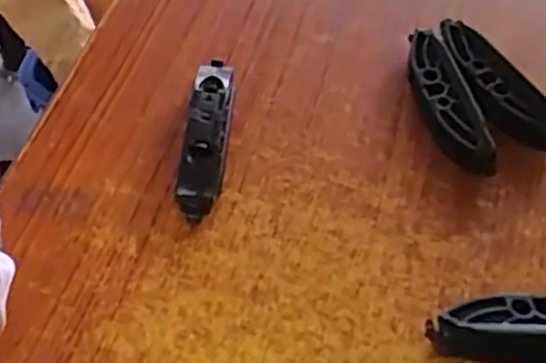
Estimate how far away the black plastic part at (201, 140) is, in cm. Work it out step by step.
Edge pixels: (218, 59), (193, 222)
Real size ~ 7.2 cm
Apparent size = sqrt((218 - 193)**2 + (222 - 59)**2) = 165 px
Focal length ~ 760 px
Depth = focal length * real size / apparent size = 760 * 7.2 / 165 = 33.2 cm
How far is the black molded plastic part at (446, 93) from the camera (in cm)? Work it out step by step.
Edge pixels: (414, 30), (491, 175)
Real size ~ 7.4 cm
Apparent size = sqrt((491 - 414)**2 + (175 - 30)**2) = 164 px
Depth = focal length * real size / apparent size = 760 * 7.4 / 164 = 34.3 cm
